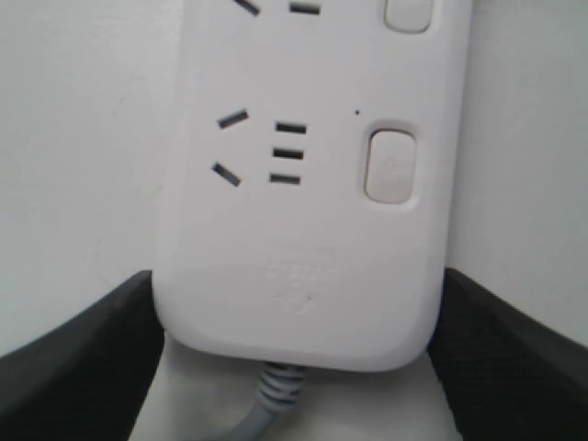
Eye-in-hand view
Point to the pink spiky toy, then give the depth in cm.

Not in the image

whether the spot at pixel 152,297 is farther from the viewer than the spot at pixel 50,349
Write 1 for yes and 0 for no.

1

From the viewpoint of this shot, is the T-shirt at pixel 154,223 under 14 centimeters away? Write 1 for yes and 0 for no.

Not found

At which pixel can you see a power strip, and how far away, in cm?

303,239, 10.5 centimeters

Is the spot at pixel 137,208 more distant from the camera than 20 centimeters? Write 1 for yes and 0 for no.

0

